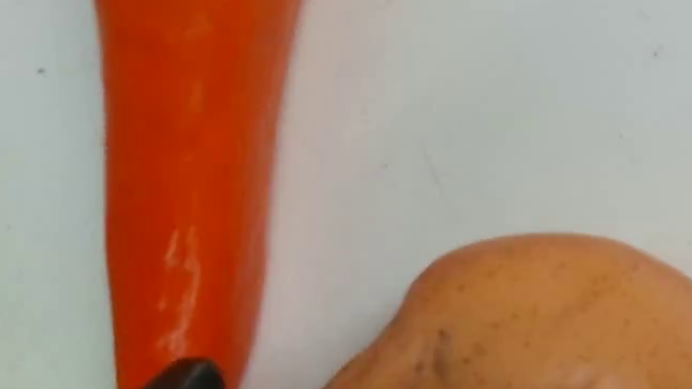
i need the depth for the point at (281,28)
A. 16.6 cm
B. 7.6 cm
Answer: A
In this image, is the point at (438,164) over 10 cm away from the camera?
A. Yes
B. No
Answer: A
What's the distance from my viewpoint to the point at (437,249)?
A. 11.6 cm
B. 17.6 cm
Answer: B
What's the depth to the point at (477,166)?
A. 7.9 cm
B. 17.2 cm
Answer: B
